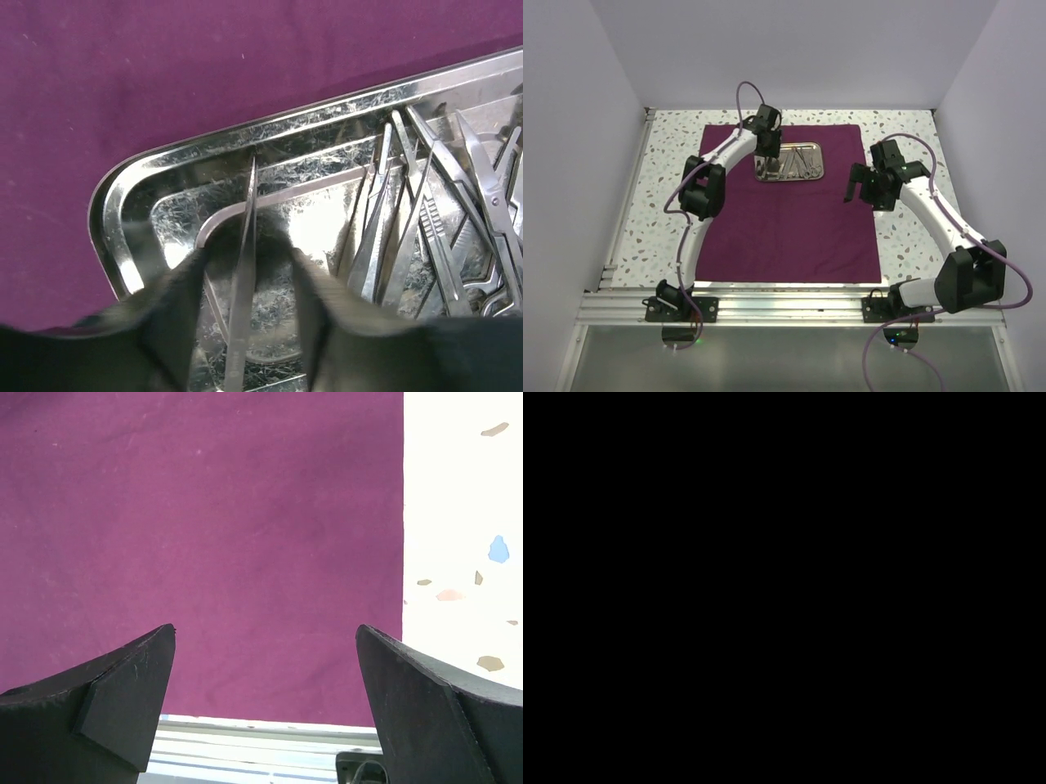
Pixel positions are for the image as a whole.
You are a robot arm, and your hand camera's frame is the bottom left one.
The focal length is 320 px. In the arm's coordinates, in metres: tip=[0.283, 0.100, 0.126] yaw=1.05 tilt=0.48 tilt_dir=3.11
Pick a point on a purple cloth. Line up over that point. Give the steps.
Purple cloth: pixel (204, 514)
Where the gripper would land: (301, 553)
Gap right in the picture: about -0.077 m
Gap up in the picture: about 0.025 m
Picture right, in the arm's axes = (cos(yaw), sin(yaw)) = (cos(1.05), sin(1.05)) = (0.498, 0.867)
Picture up, in the arm's axes = (-sin(yaw), cos(yaw)) = (-0.867, 0.498)
Move = gap right * picture right + gap up * picture up = -0.077 * (0.498, 0.867) + 0.025 * (-0.867, 0.498) = (-0.060, -0.054) m
Target = tip + move = (0.283, 0.100) + (-0.060, -0.054) = (0.223, 0.046) m
Distance to move = sqrt((-0.060)^2 + (-0.054)^2) = 0.081 m
Already lined up (within 0.02 m)? 0.081 >= 0.02, so no
